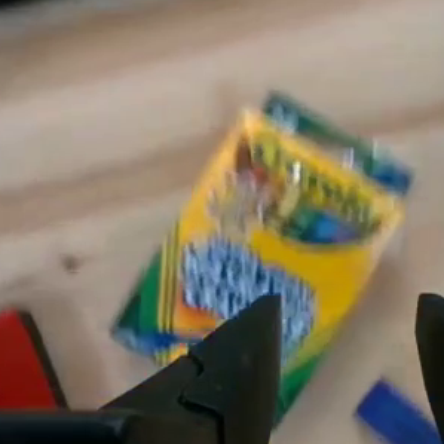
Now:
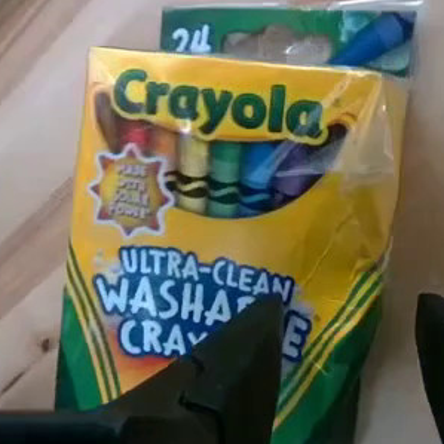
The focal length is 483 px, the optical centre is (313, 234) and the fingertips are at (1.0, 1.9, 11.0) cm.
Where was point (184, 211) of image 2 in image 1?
[267, 227]
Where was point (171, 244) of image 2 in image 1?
[247, 243]
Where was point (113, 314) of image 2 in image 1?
[187, 273]
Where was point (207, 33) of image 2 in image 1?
[295, 118]
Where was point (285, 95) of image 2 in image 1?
[352, 193]
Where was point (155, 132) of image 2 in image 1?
[270, 174]
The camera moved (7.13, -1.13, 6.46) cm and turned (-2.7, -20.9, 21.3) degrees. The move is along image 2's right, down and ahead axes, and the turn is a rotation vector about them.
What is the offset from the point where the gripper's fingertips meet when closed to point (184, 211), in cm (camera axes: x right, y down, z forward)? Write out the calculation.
In image 1: (267, 227)
Lens distortion: small
Without the rotation = (267, 227) rotated by (2.7, 20.9, -21.3) degrees = (439, 188)
Parallax in x = 439 - 184 = 255 px
Pixels from centre = 439 - 313 = 126 px
Depth = (focal length * move right - pixels from centre * move ahead) / parallax = (483 * 7.13 - 126 * 6.46) / 255 = (3443.79 - 813.96) / 255 = 2629.83 / 255 = 10.3 cm
Right of the camera = (x - centre x) * depth / focal length = (184 - 313) * 10.3 / 483 = -2.8 cm
Down from the camera = (y - centre y) * depth / focal length = (211 - 234) * 10.3 / 483 = -0.5 cm
Offset = (right, down, depth) - fingertips = (-2.8, -0.5, 10.3) - (1.0, 1.9, 11.0) = (-3.8, -2.4, -0.7) cm
Is that point where the fingertips would close? no
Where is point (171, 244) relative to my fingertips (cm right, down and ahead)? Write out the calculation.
In image 1: (247, 243)
Lens distortion: small
Without the rotation = (247, 243) rotated by (2.7, 20.9, -21.3) degrees = (425, 211)
Parallax in x = 425 - 171 = 254 px
Pixels from centre = 425 - 313 = 112 px
Depth = (focal length * move right - pixels from centre * move ahead) / parallax = (483 * 7.13 - 112 * 6.46) / 254 = (3443.79 - 723.52) / 254 = 2720.27 / 254 = 10.7 cm
Right of the camera = (x - centre x) * depth / focal length = (171 - 313) * 10.7 / 483 = -3.1 cm
Down from the camera = (y - centre y) * depth / focal length = (244 - 234) * 10.7 / 483 = 0.2 cm
Offset = (right, down, depth) - fingertips = (-3.1, 0.2, 10.7) - (1.0, 1.9, 11.0) = (-4.1, -1.7, -0.3) cm
Is that point where the fingertips would close? maybe
